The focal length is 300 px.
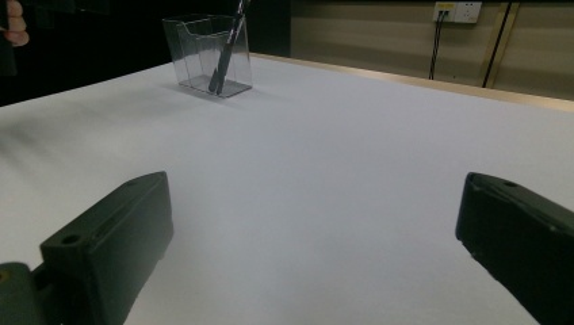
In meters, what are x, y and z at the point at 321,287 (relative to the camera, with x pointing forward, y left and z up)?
(0.167, -0.020, -0.072)

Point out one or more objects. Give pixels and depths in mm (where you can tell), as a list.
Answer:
- organizer (196, 50): 412 mm
- brush (225, 50): 402 mm
- socket (458, 12)

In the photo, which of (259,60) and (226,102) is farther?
(259,60)

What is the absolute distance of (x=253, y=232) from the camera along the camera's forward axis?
0.21m

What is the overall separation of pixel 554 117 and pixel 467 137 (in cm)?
11.4

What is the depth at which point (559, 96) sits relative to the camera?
1166mm

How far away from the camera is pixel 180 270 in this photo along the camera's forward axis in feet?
0.60

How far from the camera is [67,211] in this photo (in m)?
0.24

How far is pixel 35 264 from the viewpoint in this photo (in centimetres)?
19.4

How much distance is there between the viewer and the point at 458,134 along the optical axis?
11.82 inches

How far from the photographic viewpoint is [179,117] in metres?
0.38

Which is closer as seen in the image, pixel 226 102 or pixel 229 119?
pixel 229 119

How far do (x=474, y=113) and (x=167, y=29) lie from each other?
0.43 m

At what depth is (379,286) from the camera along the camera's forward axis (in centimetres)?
16.5

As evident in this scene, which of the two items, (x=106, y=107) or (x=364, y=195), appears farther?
(x=106, y=107)

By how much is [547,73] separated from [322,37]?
3.327 ft

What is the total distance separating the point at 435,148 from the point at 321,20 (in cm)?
150.7

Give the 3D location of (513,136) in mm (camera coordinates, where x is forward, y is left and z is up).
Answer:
(291, -227, 26)
